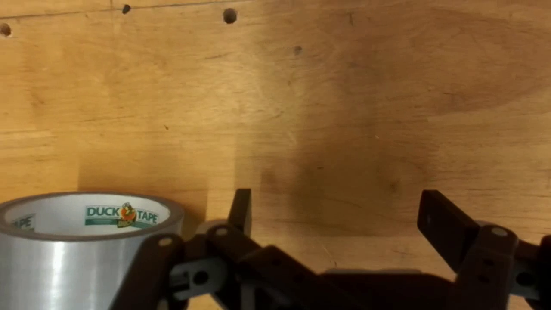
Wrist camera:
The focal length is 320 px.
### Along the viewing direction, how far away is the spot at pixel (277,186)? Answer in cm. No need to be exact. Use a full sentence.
The estimated depth of the spot at pixel (277,186) from the camera is 21 centimetres.

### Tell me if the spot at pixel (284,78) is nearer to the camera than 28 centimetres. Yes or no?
Yes.

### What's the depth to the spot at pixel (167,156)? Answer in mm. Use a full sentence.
Looking through the camera, the spot at pixel (167,156) is about 215 millimetres away.

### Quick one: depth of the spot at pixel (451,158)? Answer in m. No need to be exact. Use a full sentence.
The z-distance from the camera to the spot at pixel (451,158) is 0.20 metres.

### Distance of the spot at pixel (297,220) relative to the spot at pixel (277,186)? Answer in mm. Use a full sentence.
The real-world distance between the spot at pixel (277,186) and the spot at pixel (297,220) is approximately 26 millimetres.

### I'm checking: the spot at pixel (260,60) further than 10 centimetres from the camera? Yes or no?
Yes.

